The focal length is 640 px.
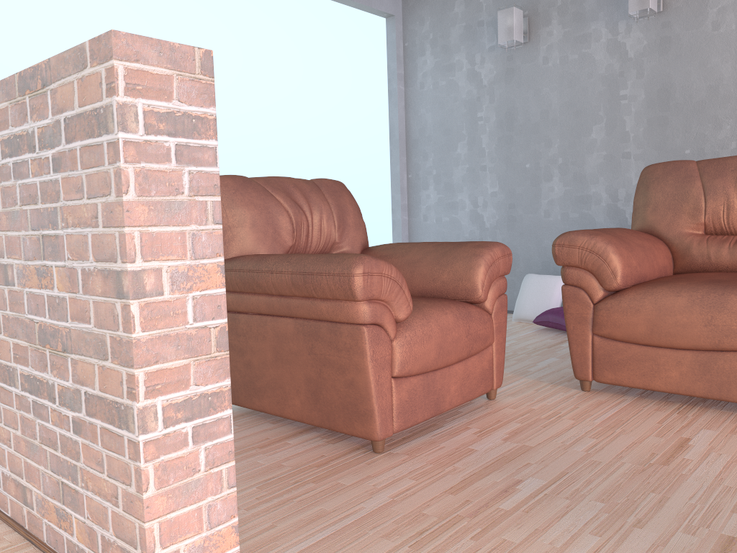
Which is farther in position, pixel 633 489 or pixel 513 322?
pixel 513 322

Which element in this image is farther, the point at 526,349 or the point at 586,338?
the point at 526,349

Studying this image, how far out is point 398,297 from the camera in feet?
6.50

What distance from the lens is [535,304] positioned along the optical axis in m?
4.23

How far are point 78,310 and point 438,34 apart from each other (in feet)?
14.1

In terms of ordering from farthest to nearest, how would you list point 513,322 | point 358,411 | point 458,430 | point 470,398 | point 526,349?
point 513,322 → point 526,349 → point 470,398 → point 458,430 → point 358,411

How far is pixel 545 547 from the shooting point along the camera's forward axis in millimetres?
1398

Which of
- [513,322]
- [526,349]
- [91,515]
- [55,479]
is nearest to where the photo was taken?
[91,515]

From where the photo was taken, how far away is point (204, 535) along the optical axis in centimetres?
123

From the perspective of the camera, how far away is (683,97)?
3.83m

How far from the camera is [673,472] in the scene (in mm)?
1771

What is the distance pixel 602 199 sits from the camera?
165 inches

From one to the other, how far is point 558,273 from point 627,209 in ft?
2.09

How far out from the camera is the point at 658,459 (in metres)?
1.87

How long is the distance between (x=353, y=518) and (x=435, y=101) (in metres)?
3.99

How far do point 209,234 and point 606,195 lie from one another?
3533mm

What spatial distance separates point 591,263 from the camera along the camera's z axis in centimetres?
250

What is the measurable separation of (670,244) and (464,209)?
211 cm

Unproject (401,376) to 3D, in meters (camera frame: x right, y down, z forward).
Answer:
(0.11, 0.32, 2.03)

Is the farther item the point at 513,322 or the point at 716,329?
the point at 513,322

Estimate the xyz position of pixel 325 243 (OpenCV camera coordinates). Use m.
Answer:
(-0.18, -0.14, 2.67)

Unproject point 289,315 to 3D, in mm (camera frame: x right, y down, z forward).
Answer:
(-256, 127, 2074)

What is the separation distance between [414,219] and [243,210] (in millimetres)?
2995
